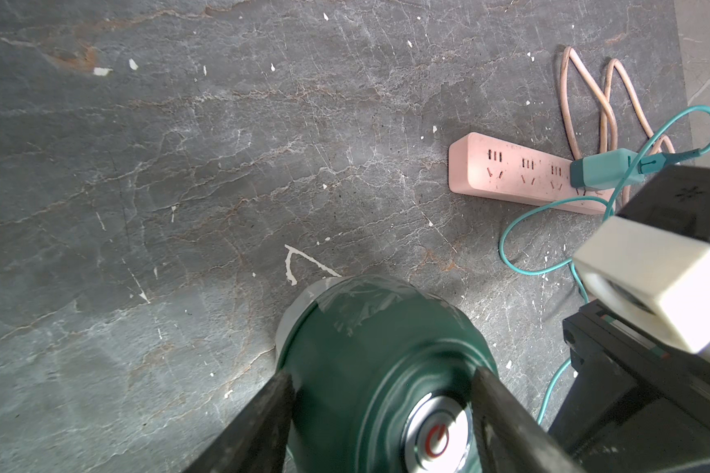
### With x increasing to the right across the image, is the x-coordinate of the silver power button at column 436, row 440 greater than that of the teal adapter at column 601, row 168?
1: yes 2: no
2: no

### From the camera's angle, does the teal adapter at column 601, row 168 head right if it's pushed at the silver power button at column 436, row 440?
1: yes 2: no
2: no

### From the camera's view, which way would the pink power strip at column 512, row 168 have to be slid to move it toward the gripper, right or left?
1: right 2: left
2: left

### Sliding a ruler held flat across the picture from its top edge downward, which of the silver power button at column 436, row 440 or the pink power strip at column 512, row 168 does the ruler reach first?
1: the pink power strip 2: the silver power button
1: the pink power strip

### If you had to point to where the pink power strip at column 512, row 168 isn't, would you point left or right of centre?
1: left 2: right
1: left

### Which of the silver power button at column 436, row 440 or the teal adapter at column 601, row 168 could a straight wire from the camera reach using the shorter length?
1: the teal adapter 2: the silver power button
2: the silver power button

